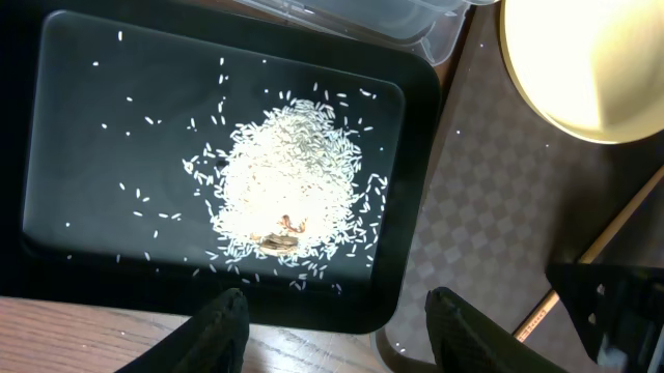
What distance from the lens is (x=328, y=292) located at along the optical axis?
0.26 m

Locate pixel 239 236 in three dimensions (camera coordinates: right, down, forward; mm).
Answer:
(-70, 36, 244)

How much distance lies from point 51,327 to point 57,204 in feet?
0.29

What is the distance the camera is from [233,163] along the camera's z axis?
23.7cm

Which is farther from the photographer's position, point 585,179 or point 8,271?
point 585,179

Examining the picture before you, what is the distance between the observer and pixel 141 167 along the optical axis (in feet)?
0.76

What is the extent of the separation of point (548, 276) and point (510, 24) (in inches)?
7.92

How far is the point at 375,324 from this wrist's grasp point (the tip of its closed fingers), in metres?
0.15

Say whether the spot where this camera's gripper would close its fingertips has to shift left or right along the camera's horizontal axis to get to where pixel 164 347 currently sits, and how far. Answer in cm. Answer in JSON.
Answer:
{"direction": "left", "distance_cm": 3.0}

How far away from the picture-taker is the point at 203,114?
9.09 inches

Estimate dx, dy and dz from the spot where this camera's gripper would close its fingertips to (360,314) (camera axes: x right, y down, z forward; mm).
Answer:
(19, 59, 149)

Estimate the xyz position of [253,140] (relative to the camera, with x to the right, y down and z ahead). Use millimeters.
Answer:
(-57, -33, 237)

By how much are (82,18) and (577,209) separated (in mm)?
389

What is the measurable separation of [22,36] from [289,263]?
223 mm

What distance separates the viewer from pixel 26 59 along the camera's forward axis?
209 millimetres

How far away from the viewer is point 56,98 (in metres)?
0.22

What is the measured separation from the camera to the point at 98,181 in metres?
0.23

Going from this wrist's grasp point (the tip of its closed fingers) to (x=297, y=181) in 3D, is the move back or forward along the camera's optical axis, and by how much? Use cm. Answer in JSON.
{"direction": "forward", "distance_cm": 14.9}

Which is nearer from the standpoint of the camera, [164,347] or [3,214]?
[164,347]

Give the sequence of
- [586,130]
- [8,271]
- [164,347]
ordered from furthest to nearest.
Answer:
[586,130] > [8,271] > [164,347]

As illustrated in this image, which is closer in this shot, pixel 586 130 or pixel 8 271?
pixel 8 271

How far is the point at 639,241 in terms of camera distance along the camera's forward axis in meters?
0.29

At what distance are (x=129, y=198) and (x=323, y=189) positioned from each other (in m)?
0.14

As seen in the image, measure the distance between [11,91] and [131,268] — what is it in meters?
0.13

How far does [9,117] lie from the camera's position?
208 mm

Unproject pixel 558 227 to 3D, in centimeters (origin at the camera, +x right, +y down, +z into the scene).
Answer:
(18.5, 3.3, 27.6)

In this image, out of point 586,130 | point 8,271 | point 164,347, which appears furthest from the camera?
point 586,130
